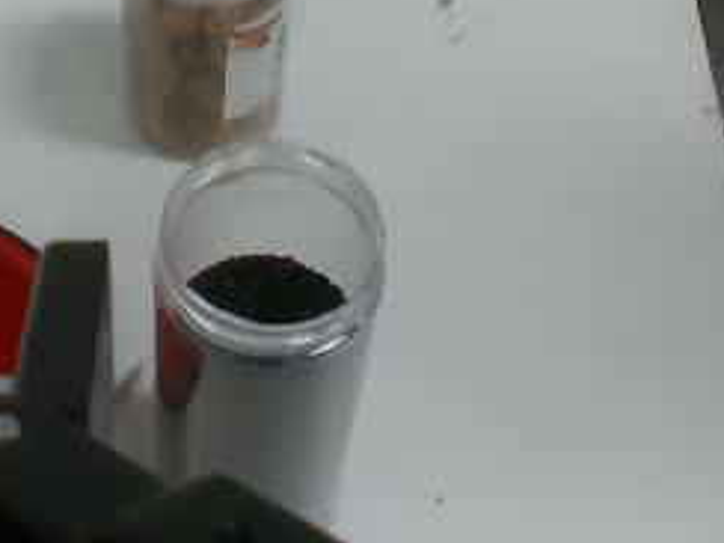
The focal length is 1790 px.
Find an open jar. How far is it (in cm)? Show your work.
Pixel: (265, 342)
Edges: (154, 303), (366, 348)
Size in the image = √((366 − 154)² + (348 − 303)²) = 217 px
Real size ≈ 6.0 cm
Distance = focal length × real size / size in the image = 1790 × 6.0 / 217 = 49.5 cm
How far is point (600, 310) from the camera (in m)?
0.68
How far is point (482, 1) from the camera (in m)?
0.76
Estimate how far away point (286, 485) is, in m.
0.55
